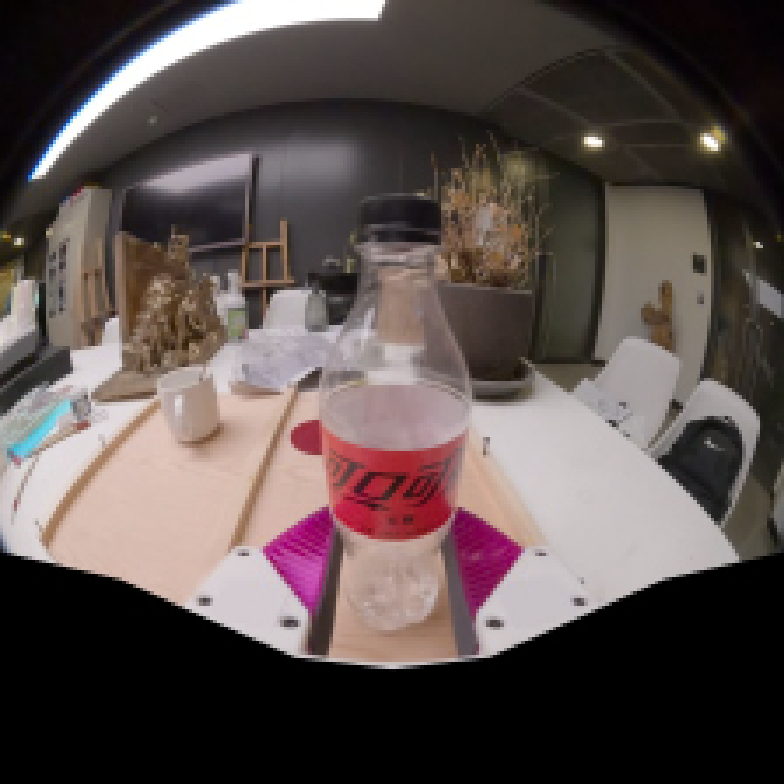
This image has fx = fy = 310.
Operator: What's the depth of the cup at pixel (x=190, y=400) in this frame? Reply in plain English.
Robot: The depth at the cup at pixel (x=190, y=400) is 330 millimetres.
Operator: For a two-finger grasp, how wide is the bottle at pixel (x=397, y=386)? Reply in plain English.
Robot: A gripper closing on the bottle at pixel (x=397, y=386) needs an opening of about 47 millimetres.
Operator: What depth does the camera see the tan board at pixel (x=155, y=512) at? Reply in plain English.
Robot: The camera sees the tan board at pixel (x=155, y=512) at a depth of 228 millimetres.
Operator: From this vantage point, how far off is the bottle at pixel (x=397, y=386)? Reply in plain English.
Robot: The distance from the camera to the bottle at pixel (x=397, y=386) is 87 millimetres.
